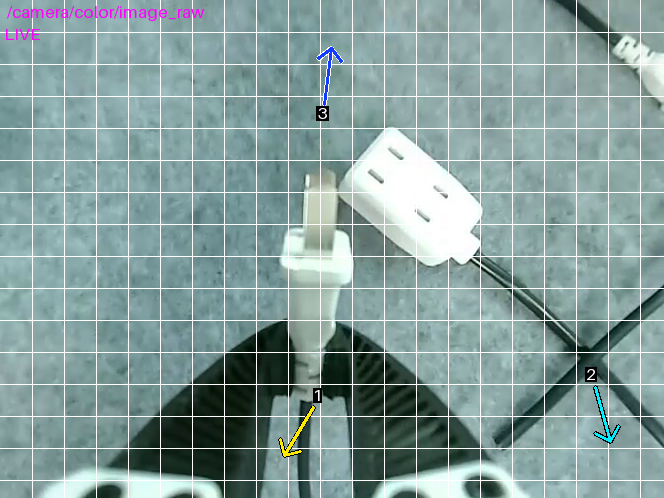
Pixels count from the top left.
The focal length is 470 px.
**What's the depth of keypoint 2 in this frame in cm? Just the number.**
17.9

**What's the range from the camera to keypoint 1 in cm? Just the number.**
16.3

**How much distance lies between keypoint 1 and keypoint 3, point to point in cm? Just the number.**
16.2

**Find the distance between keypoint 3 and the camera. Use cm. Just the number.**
19.9

